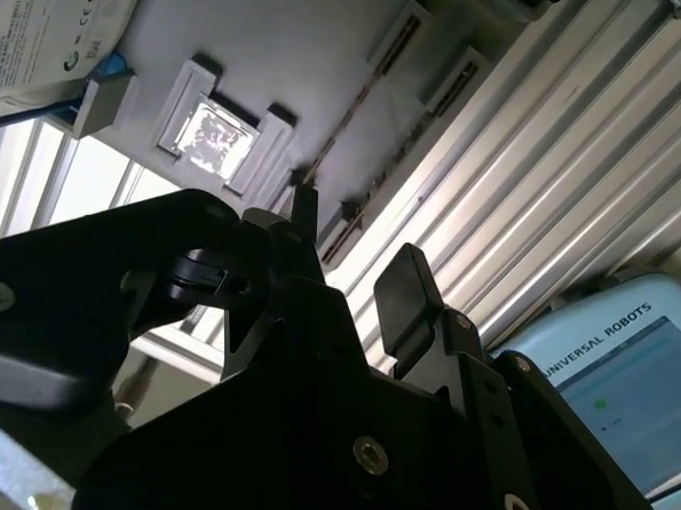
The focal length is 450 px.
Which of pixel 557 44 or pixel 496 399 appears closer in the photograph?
pixel 496 399

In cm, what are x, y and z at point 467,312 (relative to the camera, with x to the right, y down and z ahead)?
(9.1, 4.1, 32.3)

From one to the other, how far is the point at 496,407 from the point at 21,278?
0.275 feet

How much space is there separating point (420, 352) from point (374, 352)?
9.05 inches

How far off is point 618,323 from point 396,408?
271 mm

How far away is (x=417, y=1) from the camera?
0.735ft

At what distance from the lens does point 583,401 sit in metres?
0.327

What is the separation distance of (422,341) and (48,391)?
86 millimetres

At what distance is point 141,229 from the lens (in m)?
0.092

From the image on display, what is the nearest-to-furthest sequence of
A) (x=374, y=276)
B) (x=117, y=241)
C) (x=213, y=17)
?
(x=117, y=241), (x=213, y=17), (x=374, y=276)

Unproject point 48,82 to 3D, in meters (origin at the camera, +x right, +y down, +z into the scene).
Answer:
(-0.127, -0.075, 0.194)

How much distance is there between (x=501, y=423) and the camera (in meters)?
0.080

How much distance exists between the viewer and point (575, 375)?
312 millimetres

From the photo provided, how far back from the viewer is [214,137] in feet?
0.815

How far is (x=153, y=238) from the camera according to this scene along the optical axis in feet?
0.300

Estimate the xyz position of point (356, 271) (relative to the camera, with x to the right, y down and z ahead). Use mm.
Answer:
(11, 11, 311)

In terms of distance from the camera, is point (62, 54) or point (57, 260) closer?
point (57, 260)

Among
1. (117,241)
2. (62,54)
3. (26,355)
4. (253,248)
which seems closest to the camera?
(26,355)

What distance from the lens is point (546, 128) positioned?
26.2cm

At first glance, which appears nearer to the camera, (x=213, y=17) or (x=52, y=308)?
(x=52, y=308)

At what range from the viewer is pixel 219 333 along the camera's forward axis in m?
0.341

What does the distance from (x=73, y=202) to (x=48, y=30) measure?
0.466ft

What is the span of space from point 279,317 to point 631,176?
27.0 cm
